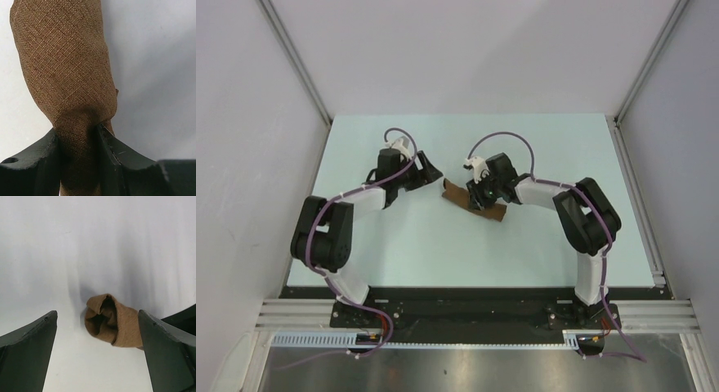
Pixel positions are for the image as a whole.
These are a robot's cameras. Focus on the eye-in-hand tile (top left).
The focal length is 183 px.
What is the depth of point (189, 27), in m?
0.135
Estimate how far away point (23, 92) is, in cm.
17.4
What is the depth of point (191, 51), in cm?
13.6
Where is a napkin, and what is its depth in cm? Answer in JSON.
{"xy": [65, 62], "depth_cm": 10.8}
